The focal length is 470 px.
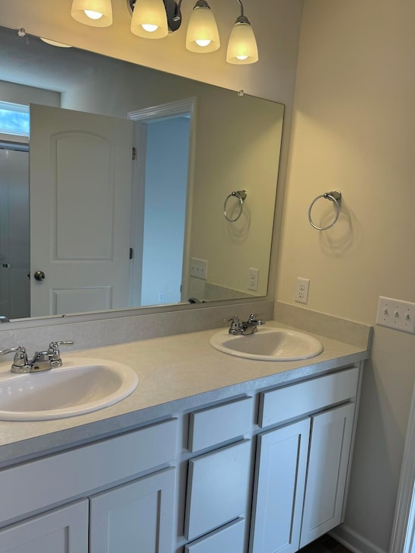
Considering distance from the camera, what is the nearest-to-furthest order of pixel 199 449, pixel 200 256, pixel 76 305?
1. pixel 199 449
2. pixel 76 305
3. pixel 200 256

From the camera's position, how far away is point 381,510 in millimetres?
1928

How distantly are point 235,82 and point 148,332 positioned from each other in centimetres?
112

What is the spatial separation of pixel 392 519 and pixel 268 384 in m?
0.89

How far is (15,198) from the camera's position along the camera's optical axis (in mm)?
1531

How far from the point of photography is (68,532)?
1181 millimetres

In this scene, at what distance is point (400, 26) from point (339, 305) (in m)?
1.12

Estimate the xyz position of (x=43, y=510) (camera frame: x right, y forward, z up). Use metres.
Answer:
(-0.40, 1.14, -0.57)

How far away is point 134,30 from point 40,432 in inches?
52.3

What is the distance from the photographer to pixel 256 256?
2.25 metres

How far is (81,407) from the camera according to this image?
121cm

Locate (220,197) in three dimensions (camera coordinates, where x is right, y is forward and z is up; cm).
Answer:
(6, 211, 36)

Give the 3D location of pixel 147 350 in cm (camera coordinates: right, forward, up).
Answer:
(-23, 176, -28)

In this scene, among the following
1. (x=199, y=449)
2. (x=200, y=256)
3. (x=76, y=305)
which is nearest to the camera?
(x=199, y=449)

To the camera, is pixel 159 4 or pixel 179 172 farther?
pixel 179 172

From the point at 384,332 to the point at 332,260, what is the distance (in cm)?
38

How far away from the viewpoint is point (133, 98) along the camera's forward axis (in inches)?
67.8

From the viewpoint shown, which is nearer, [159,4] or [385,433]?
[159,4]

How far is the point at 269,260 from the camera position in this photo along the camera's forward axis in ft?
7.51

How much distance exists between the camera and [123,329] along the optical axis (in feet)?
5.95

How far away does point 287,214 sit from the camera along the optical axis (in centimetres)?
227

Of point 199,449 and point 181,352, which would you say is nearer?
point 199,449

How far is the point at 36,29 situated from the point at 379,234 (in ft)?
4.70
